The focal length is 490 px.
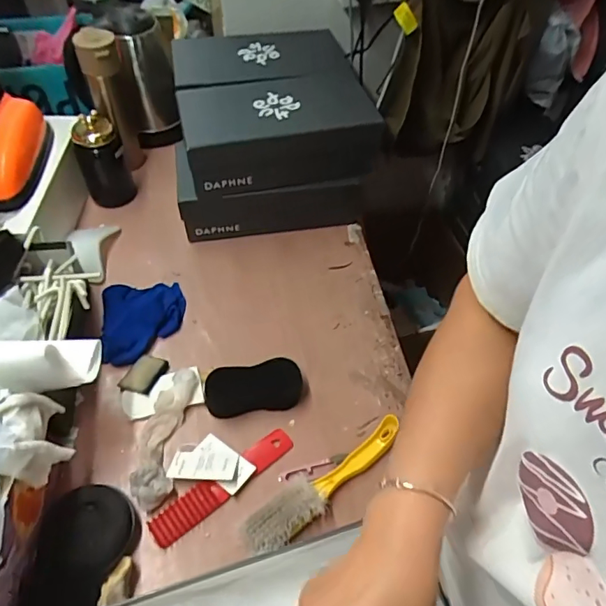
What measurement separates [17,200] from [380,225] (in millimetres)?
818

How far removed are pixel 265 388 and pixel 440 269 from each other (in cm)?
89.4

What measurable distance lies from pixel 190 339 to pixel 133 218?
0.262 metres

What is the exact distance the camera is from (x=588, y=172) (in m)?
0.254

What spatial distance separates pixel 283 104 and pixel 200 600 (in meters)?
0.667

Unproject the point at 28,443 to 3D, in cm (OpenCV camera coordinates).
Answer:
(-25.7, 13.2, 46.1)

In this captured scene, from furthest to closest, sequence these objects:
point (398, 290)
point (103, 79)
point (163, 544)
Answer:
point (398, 290)
point (103, 79)
point (163, 544)

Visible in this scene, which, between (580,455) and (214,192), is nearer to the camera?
(580,455)

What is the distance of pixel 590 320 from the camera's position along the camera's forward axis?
247 mm

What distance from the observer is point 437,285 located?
1419 mm

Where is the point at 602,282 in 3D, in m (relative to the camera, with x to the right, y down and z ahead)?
(0.148, -0.010, 0.243)

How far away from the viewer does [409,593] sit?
28.5 cm

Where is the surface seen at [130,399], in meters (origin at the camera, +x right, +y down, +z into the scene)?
(-0.226, 0.126, 0.644)

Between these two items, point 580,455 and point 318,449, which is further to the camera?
point 318,449

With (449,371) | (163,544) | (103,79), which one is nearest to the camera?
(449,371)

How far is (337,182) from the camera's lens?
0.798 meters

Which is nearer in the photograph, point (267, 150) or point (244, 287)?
point (267, 150)

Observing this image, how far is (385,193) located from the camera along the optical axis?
3.868 ft

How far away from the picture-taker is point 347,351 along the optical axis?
707 mm

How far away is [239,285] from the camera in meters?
0.786

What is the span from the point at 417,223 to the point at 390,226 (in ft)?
0.288

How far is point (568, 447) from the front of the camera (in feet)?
0.818

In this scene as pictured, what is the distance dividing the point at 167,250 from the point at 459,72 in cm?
68.0
